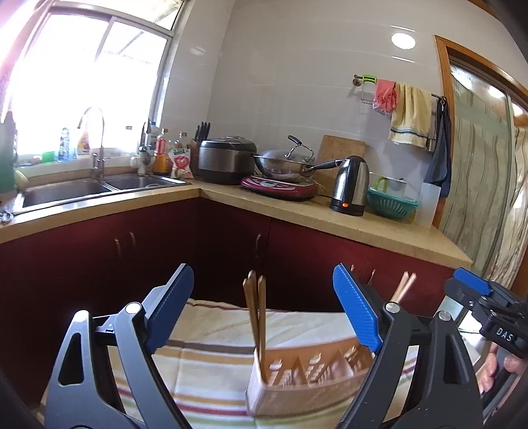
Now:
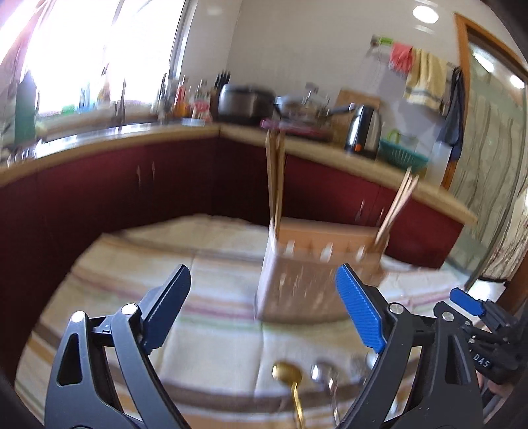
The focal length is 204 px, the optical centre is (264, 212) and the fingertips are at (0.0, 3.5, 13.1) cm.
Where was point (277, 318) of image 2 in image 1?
[270, 413]
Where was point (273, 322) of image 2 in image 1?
[266, 417]
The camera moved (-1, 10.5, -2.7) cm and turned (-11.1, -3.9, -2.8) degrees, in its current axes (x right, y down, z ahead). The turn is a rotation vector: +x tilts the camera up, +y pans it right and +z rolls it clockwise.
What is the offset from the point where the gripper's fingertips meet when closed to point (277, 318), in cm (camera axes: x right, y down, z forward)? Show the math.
Same point in image 1: (270, 413)
Lens distortion: too large to triangulate
Estimated depth ≈ 26.6 cm
Right of the camera ≈ 1.9 cm
Down from the camera ≈ 15.3 cm
From the fingertips = (right, down, depth) − fingertips = (1.9, 15.3, 26.6) − (0.0, 3.5, 13.1) = (1.9, 11.8, 13.5) cm
Between the fingers? no
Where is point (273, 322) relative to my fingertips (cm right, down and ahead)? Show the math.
Same point in image 1: (266, 417)
Lens distortion: too large to triangulate
Estimated depth ≈ 27.2 cm
Right of the camera ≈ 1.3 cm
Down from the camera ≈ 16.4 cm
From the fingertips = (right, down, depth) − fingertips = (1.3, 16.4, 27.2) − (0.0, 3.5, 13.1) = (1.3, 12.9, 14.1) cm
Between the fingers? no
